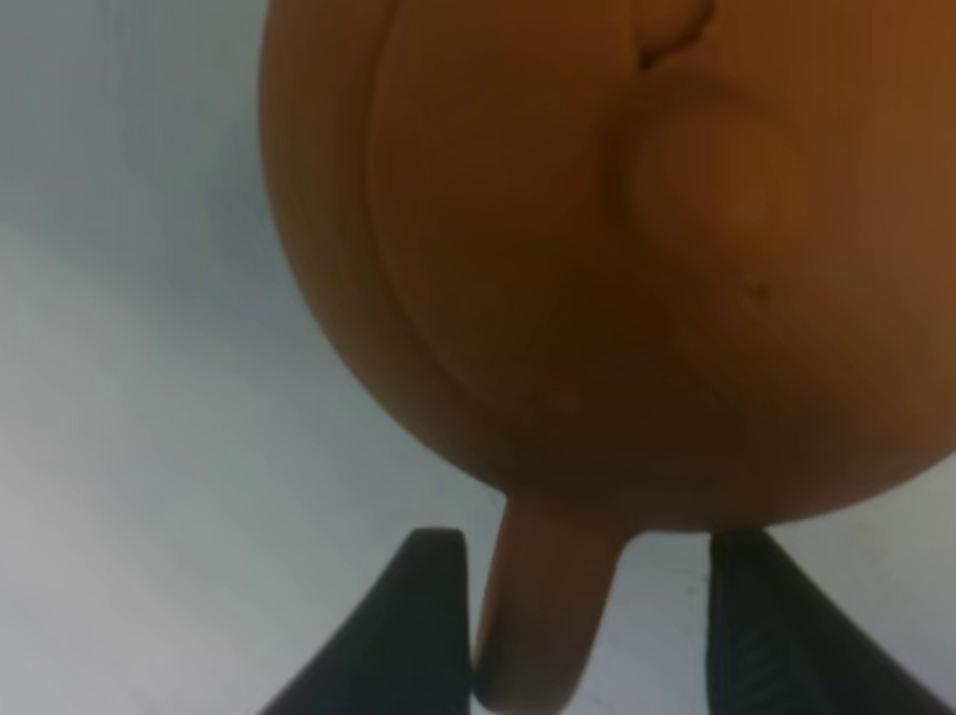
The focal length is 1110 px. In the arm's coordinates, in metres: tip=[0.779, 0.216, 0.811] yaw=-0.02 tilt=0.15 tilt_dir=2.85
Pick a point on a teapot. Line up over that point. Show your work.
Teapot: at (709, 164)
Going straight down, the gripper lands at: (644, 342)
Offset right in the picture ≈ 0.010 m
Offset up in the picture ≈ 0.049 m
Picture right, in the arm's axes = (cos(yaw), sin(yaw)) = (cos(-0.02), sin(-0.02)) = (1.000, -0.020)
Picture up, in the arm's axes = (-sin(yaw), cos(yaw)) = (0.020, 1.000)
Move = offset right × picture right + offset up × picture up = 0.010 × (1.000, -0.020) + 0.049 × (0.020, 1.000) = (0.011, 0.049) m
New position = tip + move = (0.779, 0.216) + (0.011, 0.049) = (0.790, 0.265) m
Distance to move = √(0.011² + 0.049²) = 0.050 m
Lined up already (within 0.02 m)? 0.050 ≥ 0.02, so no
